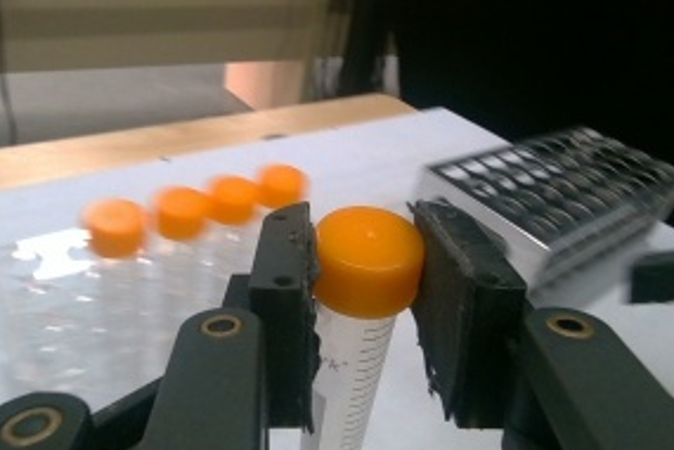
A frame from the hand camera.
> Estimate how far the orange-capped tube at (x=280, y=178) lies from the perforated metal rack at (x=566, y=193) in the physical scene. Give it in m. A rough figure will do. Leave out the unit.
0.24
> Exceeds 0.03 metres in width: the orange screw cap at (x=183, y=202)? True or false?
False.
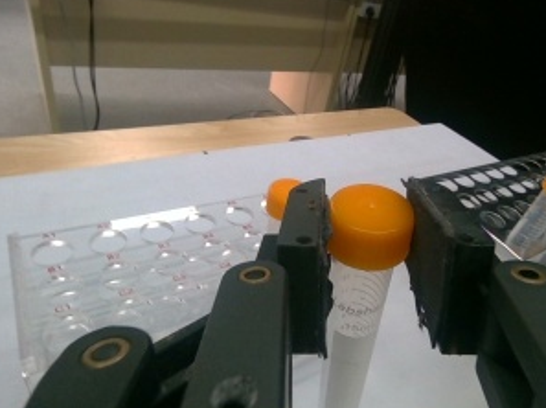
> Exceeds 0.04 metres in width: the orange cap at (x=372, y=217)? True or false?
False.
